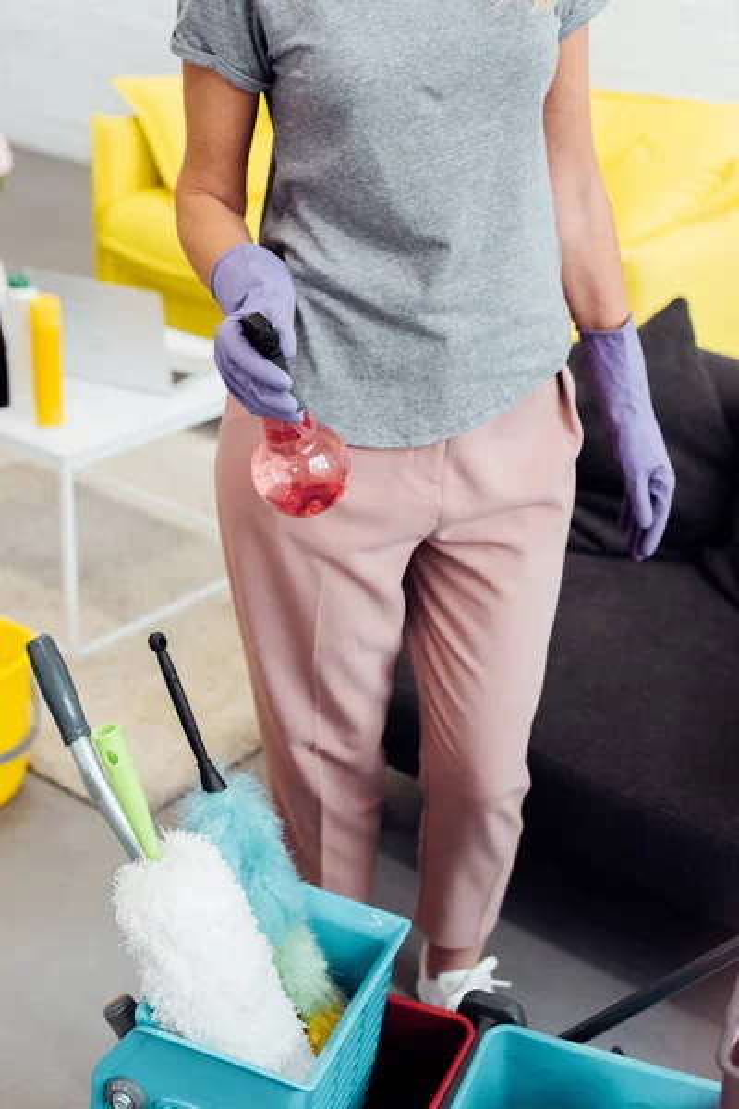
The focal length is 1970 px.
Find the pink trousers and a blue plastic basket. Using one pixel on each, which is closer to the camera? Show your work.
Pink trousers: pixel (457, 631), depth ≈ 272.2 cm
Blue plastic basket: pixel (571, 1078), depth ≈ 216.1 cm
Comparison: 216.1 < 272.2
Closer: blue plastic basket
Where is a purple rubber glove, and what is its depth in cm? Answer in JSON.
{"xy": [632, 433], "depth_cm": 291.5}
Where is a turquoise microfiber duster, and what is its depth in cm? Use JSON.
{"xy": [257, 867], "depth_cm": 213.1}
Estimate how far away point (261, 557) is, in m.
2.662
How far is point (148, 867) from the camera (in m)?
1.999
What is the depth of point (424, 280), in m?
2.492
